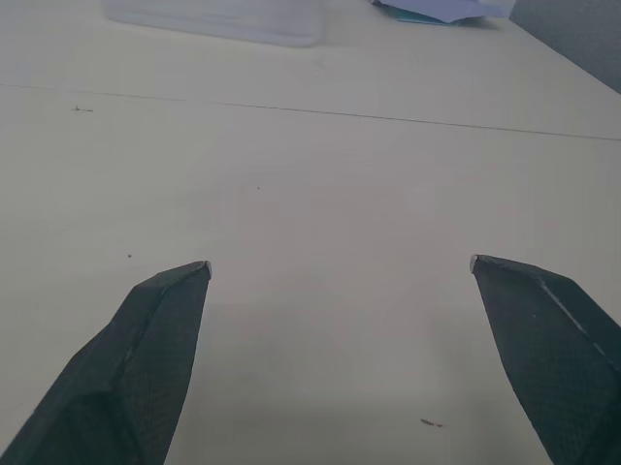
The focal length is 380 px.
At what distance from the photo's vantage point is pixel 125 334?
64 mm

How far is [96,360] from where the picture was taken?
0.060 metres

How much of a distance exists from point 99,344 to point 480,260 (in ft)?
0.288

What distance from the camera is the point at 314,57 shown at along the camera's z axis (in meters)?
0.334

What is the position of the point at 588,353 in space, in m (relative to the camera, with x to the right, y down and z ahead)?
(0.046, 0.020, 0.062)

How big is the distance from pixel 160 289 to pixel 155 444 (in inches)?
1.10

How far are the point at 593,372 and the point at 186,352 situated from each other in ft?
0.252

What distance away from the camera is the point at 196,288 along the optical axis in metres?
0.091

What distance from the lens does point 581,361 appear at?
0.063m

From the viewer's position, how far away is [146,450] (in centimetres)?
6.5

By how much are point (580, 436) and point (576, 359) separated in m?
0.012

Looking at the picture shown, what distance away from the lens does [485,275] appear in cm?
9.6

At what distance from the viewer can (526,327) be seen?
79mm

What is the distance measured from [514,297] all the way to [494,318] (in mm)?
12

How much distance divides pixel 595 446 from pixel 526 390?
1.8cm

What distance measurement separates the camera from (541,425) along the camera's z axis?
2.90 inches

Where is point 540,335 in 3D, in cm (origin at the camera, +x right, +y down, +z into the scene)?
(4.5, 2.1, 7.4)

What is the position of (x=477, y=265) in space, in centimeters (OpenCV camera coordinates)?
(4.4, 1.0, 10.0)
